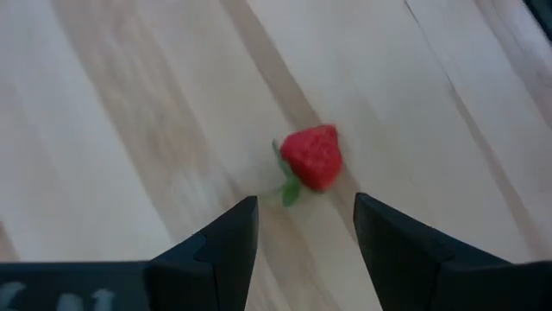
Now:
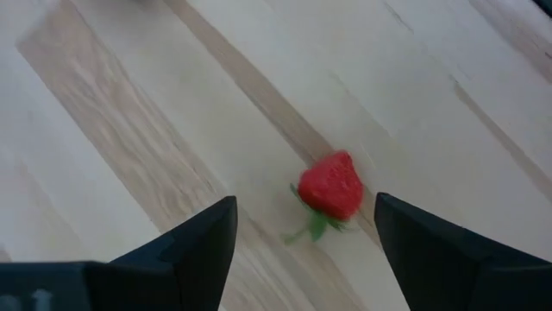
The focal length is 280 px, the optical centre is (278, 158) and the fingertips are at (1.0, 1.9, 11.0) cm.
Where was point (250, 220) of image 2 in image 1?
[224, 171]
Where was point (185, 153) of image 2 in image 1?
[176, 96]
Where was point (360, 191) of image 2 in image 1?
[339, 164]
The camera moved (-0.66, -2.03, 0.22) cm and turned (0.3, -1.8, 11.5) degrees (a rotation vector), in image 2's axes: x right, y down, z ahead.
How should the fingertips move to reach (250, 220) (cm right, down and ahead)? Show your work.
Same point in image 1: (224, 171)
Lens distortion: small
With the camera's turn undone = (224, 171) rotated by (-0.3, 1.8, -11.5) degrees = (237, 182)
Shift in y = 182 − 220 = -38 px
Pixels from centre = 182 − 158 = 24 px
Depth = (focal length × move down − pixels from centre × move ahead) / shift = (280 × (-2.03) − 24 × 0.22) / (-38) = (-568.4 − 5.28) / (-38) = -573.68 / (-38) = 15.1 cm
Right of the camera = (x − centre x) × depth / focal length = (250 − 278) × 15.1 / 280 = -1.5 cm
Down from the camera = (y − centre y) × depth / focal length = (220 − 158) × 15.1 / 280 = 3.3 cm
Offset = (right, down, depth) − fingertips = (-1.5, 3.3, 15.1) − (1.0, 1.9, 11.0) = (-2.5, 1.4, 4.1) cm
If I closed now, would that point be between the fingertips? no
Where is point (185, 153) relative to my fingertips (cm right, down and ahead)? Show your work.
Same point in image 1: (176, 96)
Lens distortion: small
With the camera's turn undone = (176, 96) rotated by (-0.3, 1.8, -11.5) degrees = (176, 119)
Shift in y = 119 − 153 = -34 px
Pixels from centre = 119 − 158 = -39 px
Depth = (focal length × move down − pixels from centre × move ahead) / shift = (280 × (-2.03) − (-39) × 0.22) / (-34) = (-568.4 − (-8.58)) / (-34) = -559.82 / (-34) = 16.5 cm
Right of the camera = (x − centre x) × depth / focal length = (185 − 278) × 16.5 / 280 = -5.5 cm
Down from the camera = (y − centre y) × depth / focal length = (153 − 158) × 16.5 / 280 = -0.3 cm
Offset = (right, down, depth) − fingertips = (-5.5, -0.3, 16.5) − (1.0, 1.9, 11.0) = (-6.5, -2.2, 5.5) cm
If I closed now, would that point be between the fingertips? no
